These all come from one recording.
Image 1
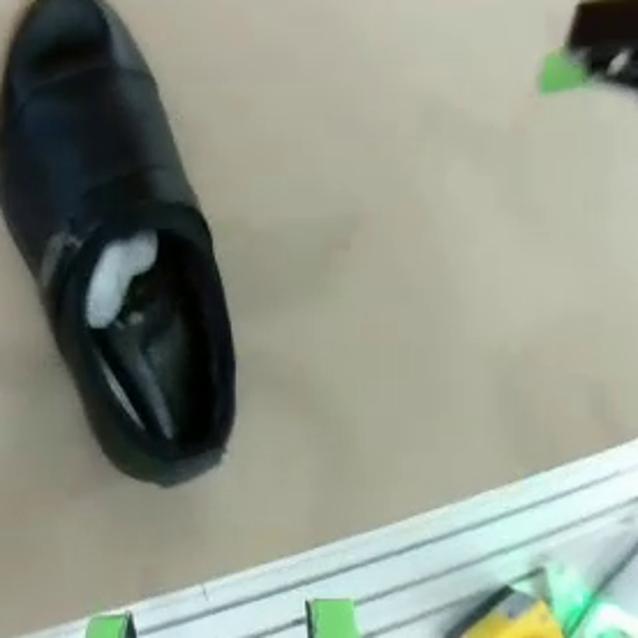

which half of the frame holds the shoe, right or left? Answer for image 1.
Left.
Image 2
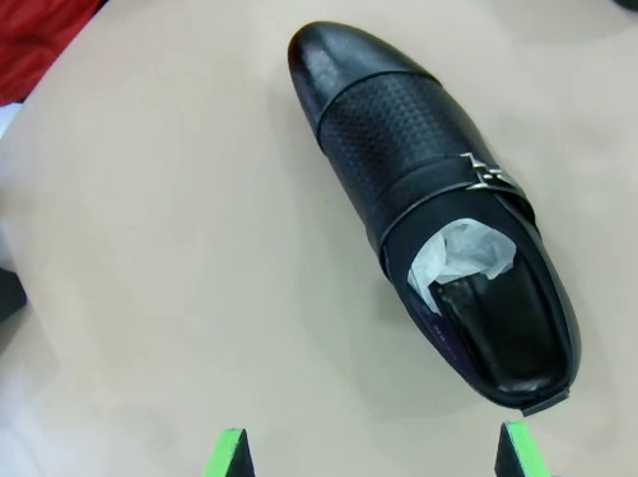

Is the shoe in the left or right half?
Right.
